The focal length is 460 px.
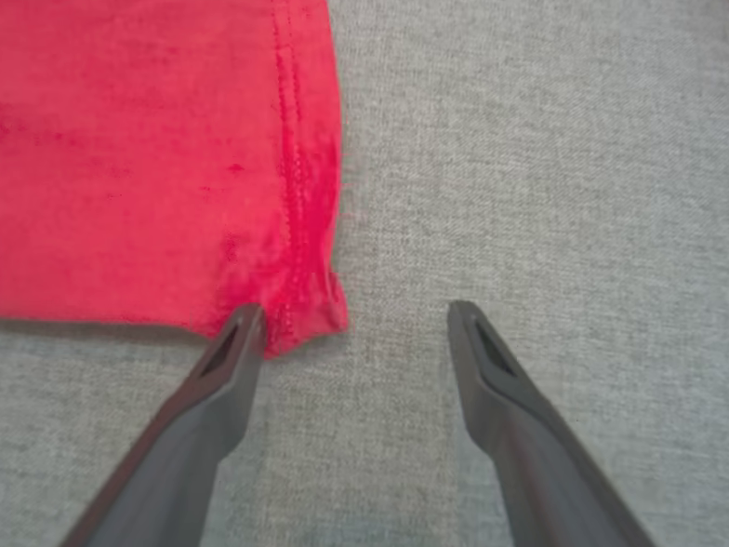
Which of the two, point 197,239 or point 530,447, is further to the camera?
point 197,239

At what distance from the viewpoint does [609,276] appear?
0.403 ft

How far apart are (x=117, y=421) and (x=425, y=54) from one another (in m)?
0.133

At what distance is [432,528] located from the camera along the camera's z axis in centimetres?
10.4

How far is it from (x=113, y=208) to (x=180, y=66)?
0.045 metres

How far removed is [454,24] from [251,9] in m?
0.063

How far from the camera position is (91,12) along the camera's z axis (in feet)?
0.419

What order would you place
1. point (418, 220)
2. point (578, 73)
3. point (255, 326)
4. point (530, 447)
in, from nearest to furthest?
1. point (530, 447)
2. point (255, 326)
3. point (418, 220)
4. point (578, 73)

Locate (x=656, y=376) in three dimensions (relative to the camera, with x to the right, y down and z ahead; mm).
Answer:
(72, 25, 116)

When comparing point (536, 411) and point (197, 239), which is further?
point (197, 239)

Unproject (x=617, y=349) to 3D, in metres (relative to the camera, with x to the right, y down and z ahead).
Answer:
(0.063, 0.019, 0.117)

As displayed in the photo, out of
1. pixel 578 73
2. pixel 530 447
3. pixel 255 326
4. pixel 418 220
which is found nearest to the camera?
pixel 530 447

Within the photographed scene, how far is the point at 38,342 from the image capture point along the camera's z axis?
4.22 inches

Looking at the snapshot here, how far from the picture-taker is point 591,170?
132mm

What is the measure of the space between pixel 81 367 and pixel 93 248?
0.096ft

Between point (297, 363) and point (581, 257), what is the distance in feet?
0.259

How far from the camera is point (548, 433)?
7.4cm

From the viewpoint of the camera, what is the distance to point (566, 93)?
0.461 ft

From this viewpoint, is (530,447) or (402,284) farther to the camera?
(402,284)

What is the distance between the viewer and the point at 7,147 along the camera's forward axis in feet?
0.372

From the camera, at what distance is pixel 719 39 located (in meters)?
0.155

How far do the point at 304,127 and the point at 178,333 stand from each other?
63 millimetres

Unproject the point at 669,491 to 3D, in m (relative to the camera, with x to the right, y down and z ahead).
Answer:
(0.072, 0.051, 0.109)
